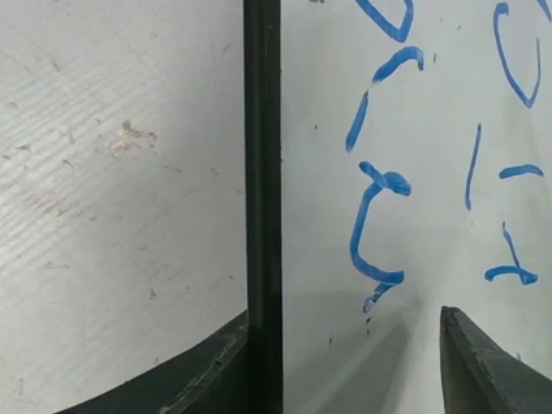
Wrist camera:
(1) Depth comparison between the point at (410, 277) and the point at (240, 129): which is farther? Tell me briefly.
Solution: The more distant is the point at (240, 129).
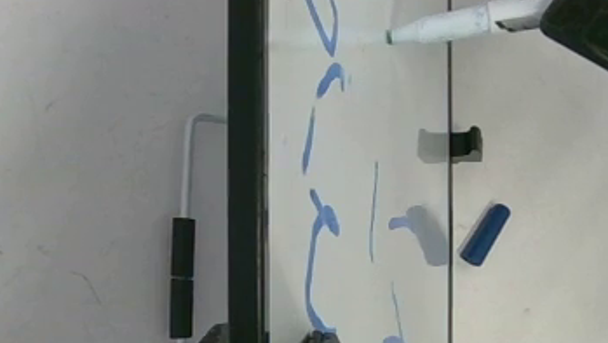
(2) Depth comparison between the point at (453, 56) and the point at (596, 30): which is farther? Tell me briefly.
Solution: The more distant is the point at (453, 56).
